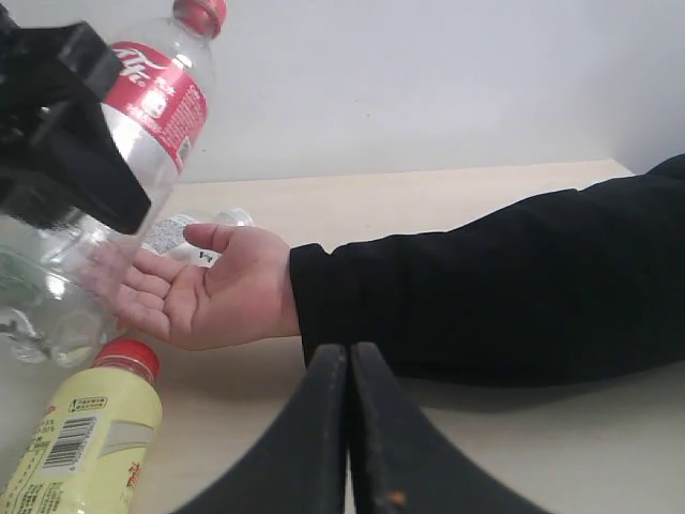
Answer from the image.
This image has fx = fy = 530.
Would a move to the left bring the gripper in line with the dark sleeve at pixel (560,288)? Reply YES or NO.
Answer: NO
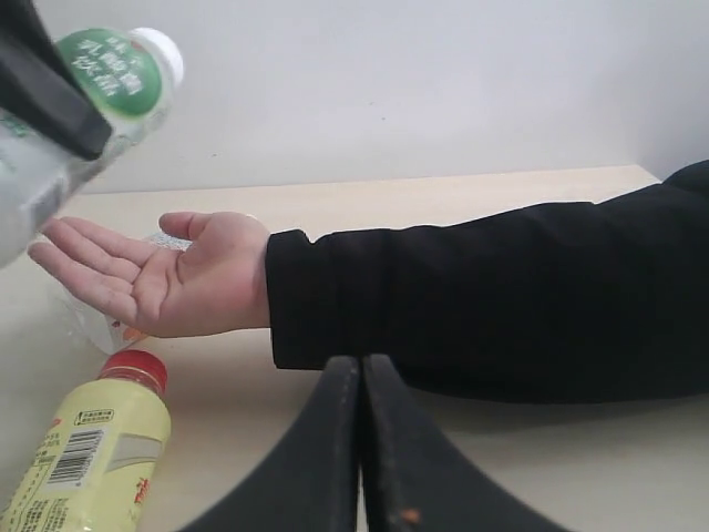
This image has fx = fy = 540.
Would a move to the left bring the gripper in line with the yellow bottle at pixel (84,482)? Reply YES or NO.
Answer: YES
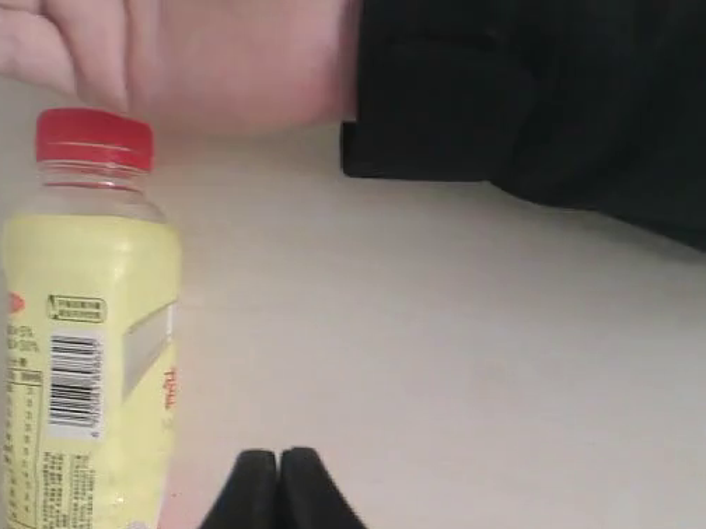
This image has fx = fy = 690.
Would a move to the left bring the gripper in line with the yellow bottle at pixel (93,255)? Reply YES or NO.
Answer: YES
